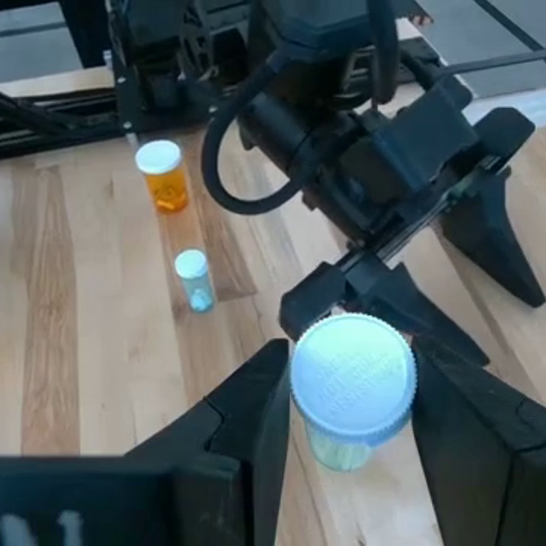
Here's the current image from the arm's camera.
**Grasp planning: width of the pale green bottle?**
About 0.9 inches.

